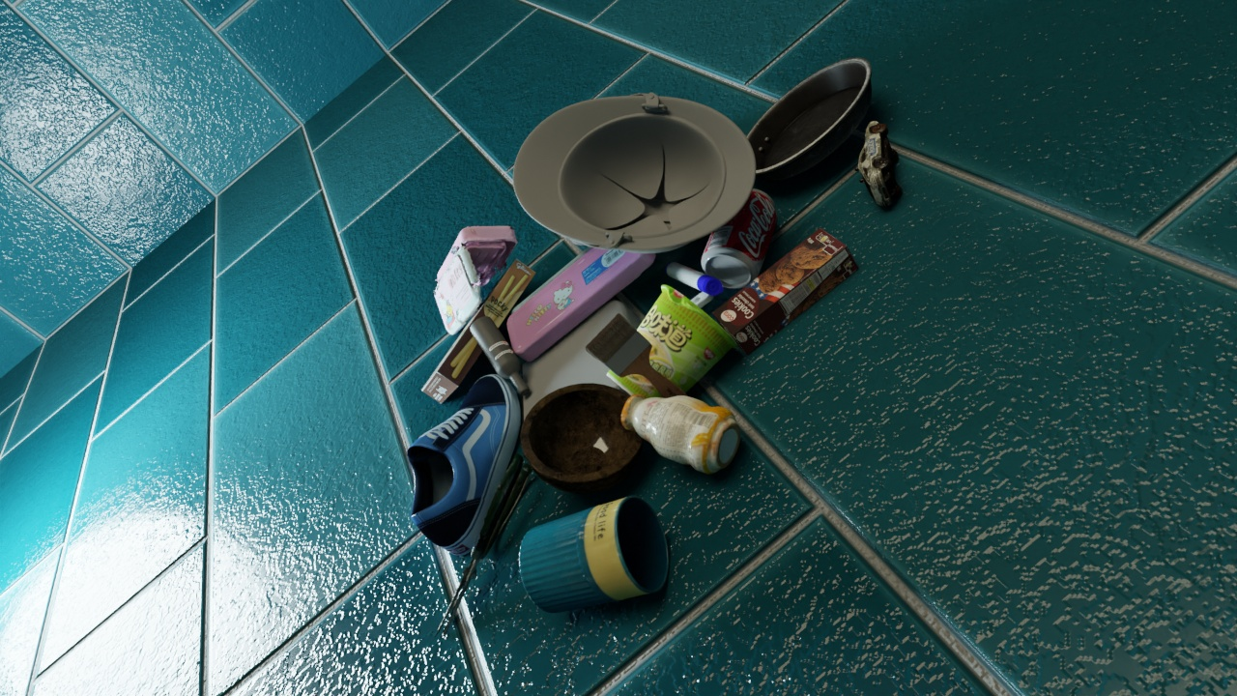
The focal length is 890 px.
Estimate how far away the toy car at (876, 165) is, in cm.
94.0
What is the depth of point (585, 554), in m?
0.74
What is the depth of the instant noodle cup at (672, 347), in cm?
89.3
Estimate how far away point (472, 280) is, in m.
1.15
